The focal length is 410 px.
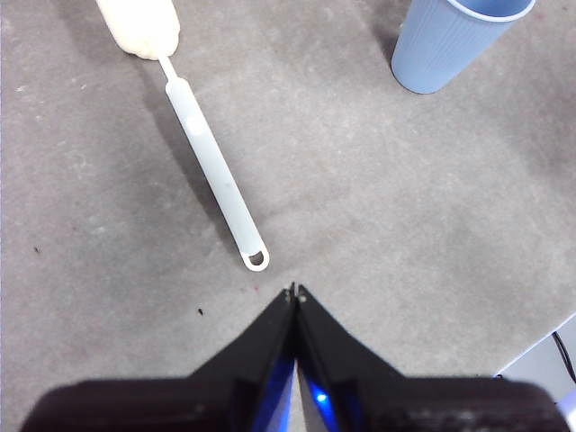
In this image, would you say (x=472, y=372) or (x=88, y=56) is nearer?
(x=472, y=372)

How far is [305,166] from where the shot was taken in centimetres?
34.3

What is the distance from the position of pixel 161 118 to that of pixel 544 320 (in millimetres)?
352

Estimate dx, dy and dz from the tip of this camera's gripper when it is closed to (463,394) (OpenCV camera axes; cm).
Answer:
(2.2, -0.3, -7.8)

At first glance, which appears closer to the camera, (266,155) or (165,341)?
(165,341)

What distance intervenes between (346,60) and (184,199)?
20.0 cm

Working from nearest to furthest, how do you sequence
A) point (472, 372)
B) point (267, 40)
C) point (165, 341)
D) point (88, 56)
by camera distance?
point (165, 341) < point (472, 372) < point (88, 56) < point (267, 40)

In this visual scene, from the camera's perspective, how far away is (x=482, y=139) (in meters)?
0.377

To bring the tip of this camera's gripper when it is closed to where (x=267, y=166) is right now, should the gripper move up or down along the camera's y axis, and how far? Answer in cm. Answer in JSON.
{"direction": "up", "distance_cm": 6.9}

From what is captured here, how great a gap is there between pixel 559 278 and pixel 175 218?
0.319m

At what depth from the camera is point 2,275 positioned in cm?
28.4

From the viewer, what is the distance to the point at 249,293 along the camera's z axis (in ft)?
0.994

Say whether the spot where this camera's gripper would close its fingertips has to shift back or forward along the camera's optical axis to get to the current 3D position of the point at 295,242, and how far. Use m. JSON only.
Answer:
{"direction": "forward", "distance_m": 0.188}

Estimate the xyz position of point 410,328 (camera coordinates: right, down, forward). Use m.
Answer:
(0.088, 0.085, 0.313)

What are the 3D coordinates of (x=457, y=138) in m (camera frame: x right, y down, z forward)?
(0.148, -0.072, 0.374)

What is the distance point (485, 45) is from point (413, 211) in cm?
13.8

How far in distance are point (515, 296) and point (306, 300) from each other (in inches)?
10.99

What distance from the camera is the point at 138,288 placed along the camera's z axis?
293 millimetres

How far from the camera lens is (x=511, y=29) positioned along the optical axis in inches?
16.80

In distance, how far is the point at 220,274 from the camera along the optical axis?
30.5 cm

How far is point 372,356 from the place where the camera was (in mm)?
87

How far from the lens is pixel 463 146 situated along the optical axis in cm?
37.2

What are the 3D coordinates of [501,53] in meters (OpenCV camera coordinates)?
(0.208, -0.165, 0.414)

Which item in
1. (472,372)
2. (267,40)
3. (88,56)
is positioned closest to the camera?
(472,372)

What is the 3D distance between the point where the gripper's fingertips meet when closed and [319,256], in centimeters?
18.8

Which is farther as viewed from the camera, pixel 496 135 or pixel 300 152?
pixel 496 135

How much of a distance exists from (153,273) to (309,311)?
217 millimetres
